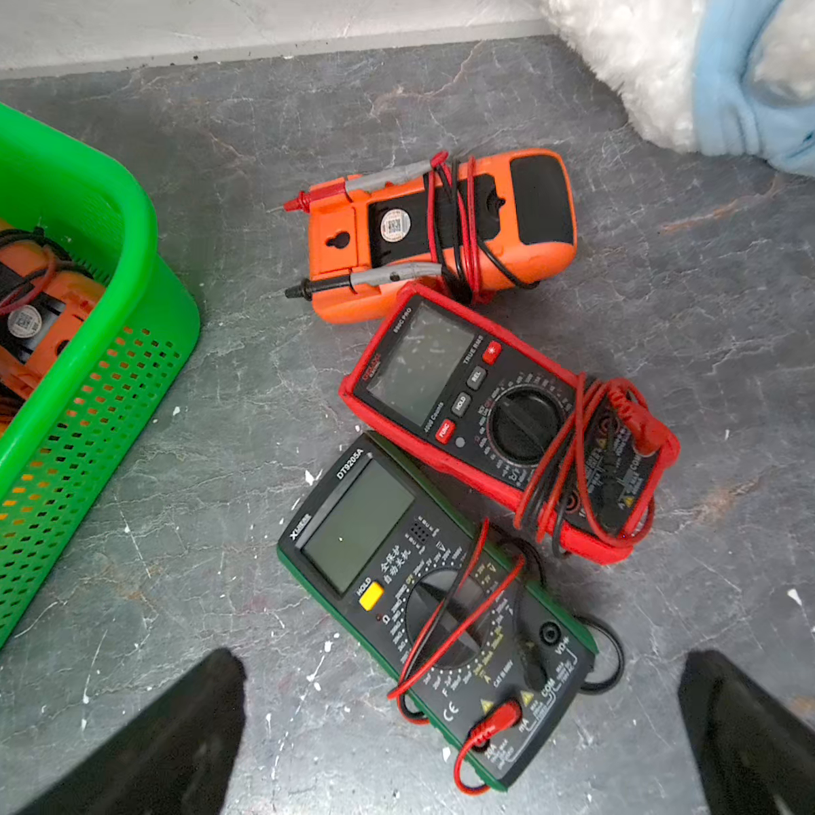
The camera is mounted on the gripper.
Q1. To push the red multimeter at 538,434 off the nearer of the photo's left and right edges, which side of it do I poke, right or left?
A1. Left.

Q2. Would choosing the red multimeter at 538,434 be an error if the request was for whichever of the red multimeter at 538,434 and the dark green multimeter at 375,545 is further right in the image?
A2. No.

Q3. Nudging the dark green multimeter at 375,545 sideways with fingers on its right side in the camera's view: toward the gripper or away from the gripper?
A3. Away from the gripper.

